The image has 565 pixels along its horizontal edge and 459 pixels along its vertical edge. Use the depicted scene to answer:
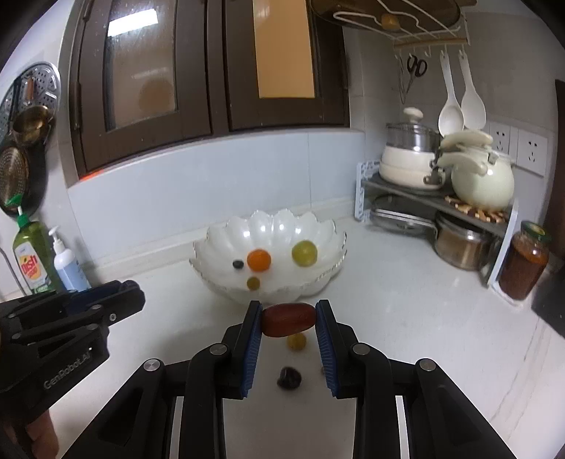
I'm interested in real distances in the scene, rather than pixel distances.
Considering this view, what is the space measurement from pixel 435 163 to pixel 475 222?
160 millimetres

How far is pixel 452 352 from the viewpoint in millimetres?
213

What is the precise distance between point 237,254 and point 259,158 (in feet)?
0.724

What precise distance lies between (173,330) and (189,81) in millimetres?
523

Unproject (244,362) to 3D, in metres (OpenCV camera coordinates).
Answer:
(-0.014, 0.048, 0.071)

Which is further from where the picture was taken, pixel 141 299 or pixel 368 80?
pixel 368 80

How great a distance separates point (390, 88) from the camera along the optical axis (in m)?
0.537

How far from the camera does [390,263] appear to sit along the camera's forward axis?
0.424 metres

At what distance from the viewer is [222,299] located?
369mm

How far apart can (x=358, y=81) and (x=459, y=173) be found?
1.250 ft

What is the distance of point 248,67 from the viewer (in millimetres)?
451

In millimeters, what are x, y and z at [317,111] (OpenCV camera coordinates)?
(95, -332, 570)

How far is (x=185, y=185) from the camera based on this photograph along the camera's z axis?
17.75 inches

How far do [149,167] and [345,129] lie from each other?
0.527 metres

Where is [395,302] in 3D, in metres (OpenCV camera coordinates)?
(0.186, 0.119, 0.326)

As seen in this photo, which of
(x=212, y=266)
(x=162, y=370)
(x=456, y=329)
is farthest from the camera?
(x=212, y=266)

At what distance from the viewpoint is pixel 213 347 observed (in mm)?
75

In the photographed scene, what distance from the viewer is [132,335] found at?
28.8 centimetres

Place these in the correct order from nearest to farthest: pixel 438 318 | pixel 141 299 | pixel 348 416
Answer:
pixel 141 299 < pixel 348 416 < pixel 438 318

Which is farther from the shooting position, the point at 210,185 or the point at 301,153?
the point at 301,153

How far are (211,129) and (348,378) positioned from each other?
55.5 cm

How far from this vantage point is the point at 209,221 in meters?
0.505

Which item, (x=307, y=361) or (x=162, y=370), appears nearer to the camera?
(x=162, y=370)
